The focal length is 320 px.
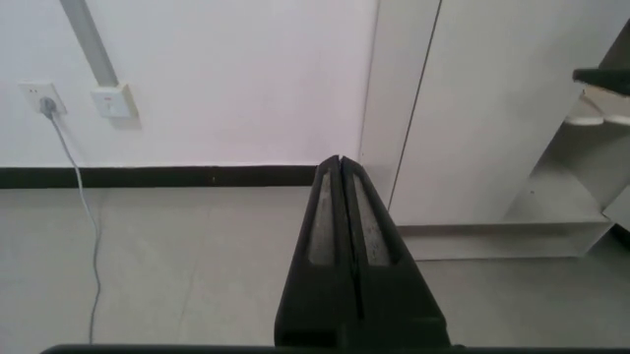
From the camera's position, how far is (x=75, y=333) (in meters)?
0.554

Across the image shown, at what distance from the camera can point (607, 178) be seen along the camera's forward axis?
2.009 feet

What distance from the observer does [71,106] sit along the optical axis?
648 mm

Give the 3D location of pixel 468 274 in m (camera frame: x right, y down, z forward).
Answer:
(0.322, 0.196, 0.664)

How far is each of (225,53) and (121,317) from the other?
1.729 feet

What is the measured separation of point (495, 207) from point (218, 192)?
0.601 m

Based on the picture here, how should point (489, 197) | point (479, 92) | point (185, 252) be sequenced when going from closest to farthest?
point (479, 92) < point (489, 197) < point (185, 252)

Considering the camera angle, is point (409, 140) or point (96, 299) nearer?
point (409, 140)

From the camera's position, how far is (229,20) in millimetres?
567

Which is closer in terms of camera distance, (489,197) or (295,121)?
(489,197)

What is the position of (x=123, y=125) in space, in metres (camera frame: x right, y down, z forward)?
(-0.411, -0.122, 0.678)

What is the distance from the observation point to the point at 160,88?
635 millimetres

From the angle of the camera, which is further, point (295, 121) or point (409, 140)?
point (295, 121)

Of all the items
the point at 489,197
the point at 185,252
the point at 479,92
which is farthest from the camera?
the point at 185,252

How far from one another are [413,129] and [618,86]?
209mm

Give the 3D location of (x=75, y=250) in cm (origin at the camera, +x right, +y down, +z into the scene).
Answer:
(-50.9, 14.5, 66.7)

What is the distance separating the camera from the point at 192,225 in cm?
71.3

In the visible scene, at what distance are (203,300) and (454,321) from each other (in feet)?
1.571

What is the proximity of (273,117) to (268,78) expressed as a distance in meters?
0.086

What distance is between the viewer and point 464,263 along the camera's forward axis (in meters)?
0.684

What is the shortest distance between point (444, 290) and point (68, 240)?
0.803 m

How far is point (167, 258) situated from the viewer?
2.162ft

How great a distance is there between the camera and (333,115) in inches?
27.28
